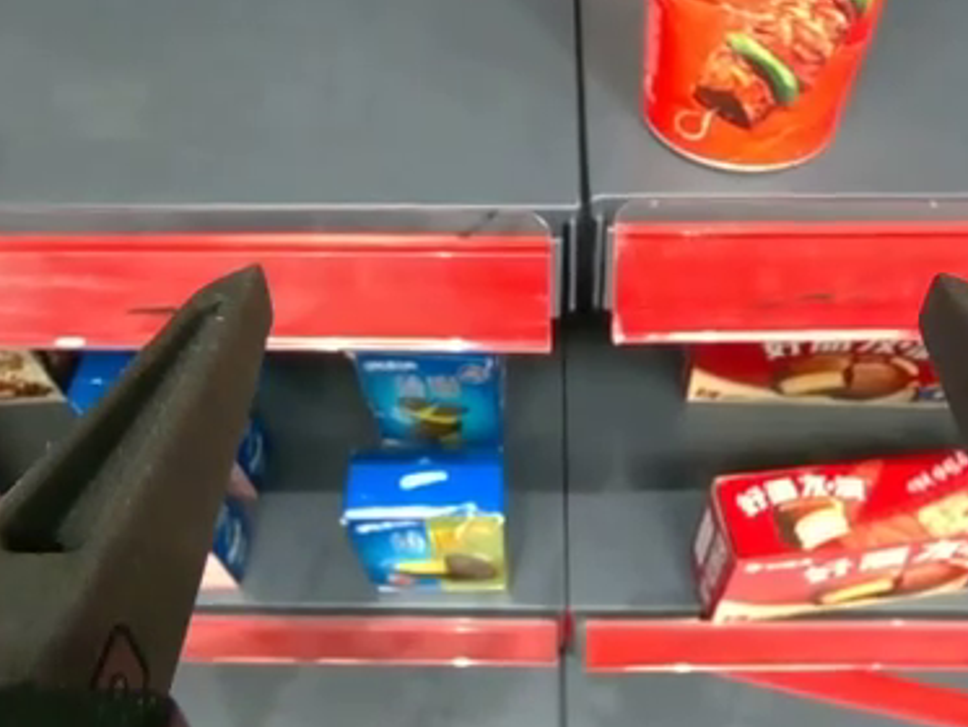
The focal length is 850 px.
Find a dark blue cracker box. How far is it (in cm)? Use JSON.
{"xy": [421, 497], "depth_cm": 47.3}
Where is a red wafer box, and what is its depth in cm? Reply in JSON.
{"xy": [823, 536], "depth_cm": 47.3}
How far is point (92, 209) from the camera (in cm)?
26.7
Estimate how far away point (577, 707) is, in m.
0.568
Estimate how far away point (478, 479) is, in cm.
47.6
